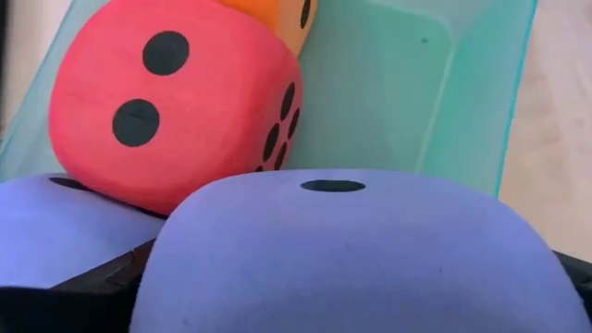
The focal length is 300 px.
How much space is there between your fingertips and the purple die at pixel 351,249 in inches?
2.1in
